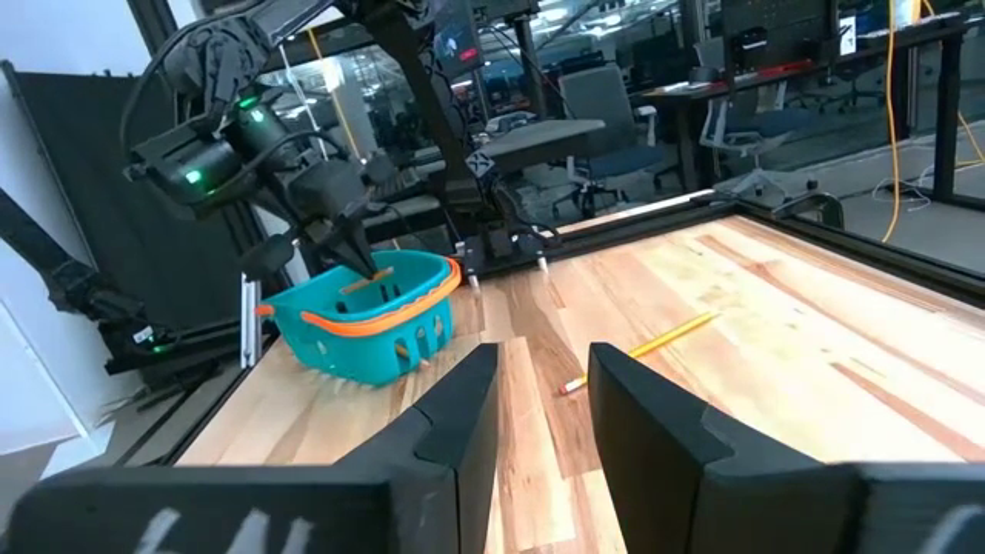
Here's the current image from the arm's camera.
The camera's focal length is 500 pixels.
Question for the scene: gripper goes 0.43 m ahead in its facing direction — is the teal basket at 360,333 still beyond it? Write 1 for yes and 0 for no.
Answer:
0
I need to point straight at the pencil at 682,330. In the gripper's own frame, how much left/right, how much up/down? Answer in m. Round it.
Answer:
right: 0.16 m / down: 0.16 m
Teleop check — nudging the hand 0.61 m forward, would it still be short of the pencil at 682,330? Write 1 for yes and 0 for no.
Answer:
0
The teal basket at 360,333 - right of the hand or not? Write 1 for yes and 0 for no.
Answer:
0
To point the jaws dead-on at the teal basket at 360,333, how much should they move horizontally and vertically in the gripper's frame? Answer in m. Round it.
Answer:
left: 0.14 m / down: 0.16 m
